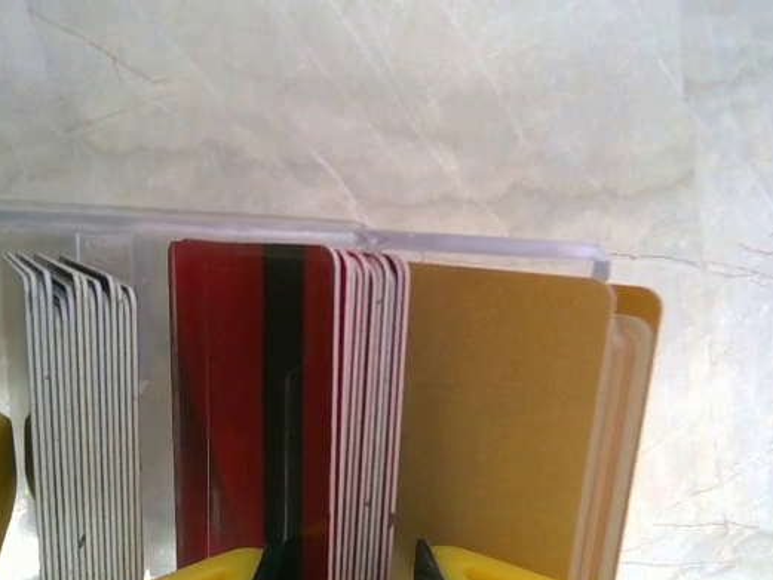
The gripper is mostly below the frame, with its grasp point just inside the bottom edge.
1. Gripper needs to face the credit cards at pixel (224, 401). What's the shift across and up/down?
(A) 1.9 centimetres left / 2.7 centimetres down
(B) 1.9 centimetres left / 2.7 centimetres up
(B)
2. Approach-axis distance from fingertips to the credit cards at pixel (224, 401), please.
1.0 centimetres
